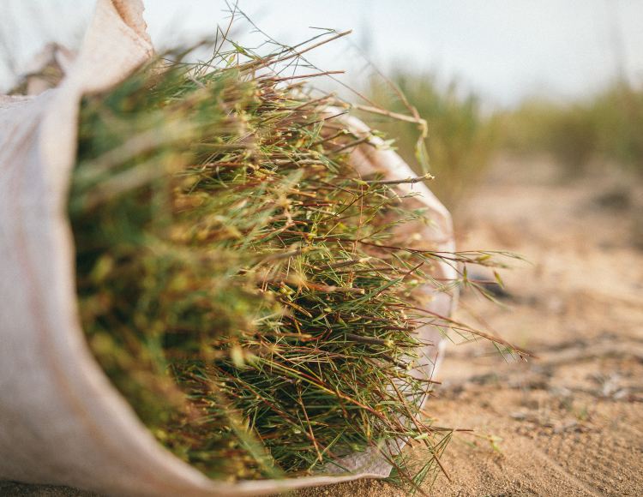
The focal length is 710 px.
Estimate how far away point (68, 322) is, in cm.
53.5
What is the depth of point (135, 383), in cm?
56.3
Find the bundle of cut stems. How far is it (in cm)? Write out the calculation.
Location: (247, 272)
Endpoints: (137, 73), (411, 481)
Span in pixels = sqrt((411 - 137)**2 + (481 - 73)**2) = 491 px
Actual span ~ 45.0 cm
Depth = focal length * actual span / span in pixels = 710 * 45.0 / 491 = 65.1 cm
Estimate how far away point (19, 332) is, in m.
0.551
